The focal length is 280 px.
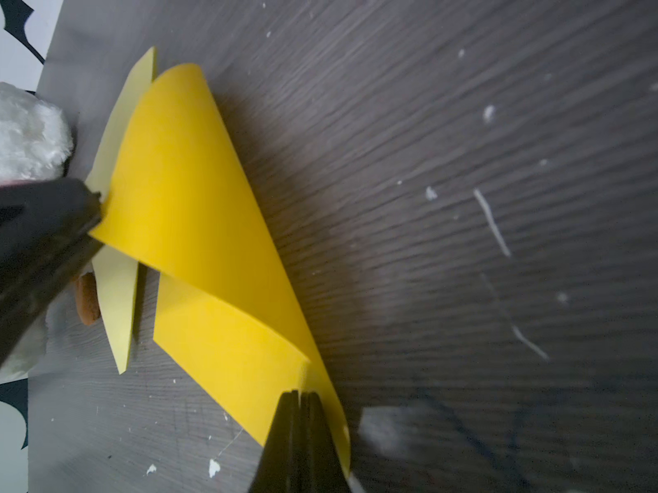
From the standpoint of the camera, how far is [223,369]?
120 mm

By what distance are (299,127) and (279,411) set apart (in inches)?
3.62

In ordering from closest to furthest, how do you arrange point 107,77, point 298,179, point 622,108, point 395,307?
point 622,108 → point 395,307 → point 298,179 → point 107,77

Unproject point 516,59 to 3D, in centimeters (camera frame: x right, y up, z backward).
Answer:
(4.4, 4.1, -6.9)

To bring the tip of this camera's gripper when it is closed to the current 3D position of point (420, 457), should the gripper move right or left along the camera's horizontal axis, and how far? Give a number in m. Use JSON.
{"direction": "right", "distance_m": 0.033}

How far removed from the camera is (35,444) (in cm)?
41.1

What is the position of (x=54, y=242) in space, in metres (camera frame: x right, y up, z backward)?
(-0.073, 0.001, -0.067)

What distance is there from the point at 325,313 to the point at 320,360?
15 mm

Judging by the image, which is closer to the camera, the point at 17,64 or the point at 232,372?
the point at 232,372

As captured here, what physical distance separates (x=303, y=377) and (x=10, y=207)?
3.86 inches

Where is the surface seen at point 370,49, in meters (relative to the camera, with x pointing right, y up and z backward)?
(0.013, 0.059, -0.090)

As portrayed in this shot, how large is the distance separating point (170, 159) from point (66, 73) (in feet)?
1.43

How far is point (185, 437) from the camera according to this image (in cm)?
14.7

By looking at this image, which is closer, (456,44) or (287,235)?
(456,44)

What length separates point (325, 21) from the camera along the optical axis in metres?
0.10

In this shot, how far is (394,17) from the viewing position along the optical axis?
0.09 metres

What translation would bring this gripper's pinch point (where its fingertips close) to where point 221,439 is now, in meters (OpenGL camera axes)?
(-0.045, -0.035, -0.034)

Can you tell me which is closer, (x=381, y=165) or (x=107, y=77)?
(x=381, y=165)

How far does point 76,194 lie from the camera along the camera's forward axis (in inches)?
2.90

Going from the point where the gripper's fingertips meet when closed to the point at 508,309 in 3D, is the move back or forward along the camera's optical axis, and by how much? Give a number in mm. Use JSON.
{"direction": "back", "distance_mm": 26}

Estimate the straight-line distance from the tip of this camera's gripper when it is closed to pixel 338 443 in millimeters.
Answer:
14

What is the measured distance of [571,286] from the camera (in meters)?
0.06

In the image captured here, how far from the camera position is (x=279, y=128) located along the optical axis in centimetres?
11.1

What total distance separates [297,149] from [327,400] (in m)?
0.08

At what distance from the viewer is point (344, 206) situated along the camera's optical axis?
0.09 m

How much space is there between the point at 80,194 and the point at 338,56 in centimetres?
9.2

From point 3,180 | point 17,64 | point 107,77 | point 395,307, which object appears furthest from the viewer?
point 17,64
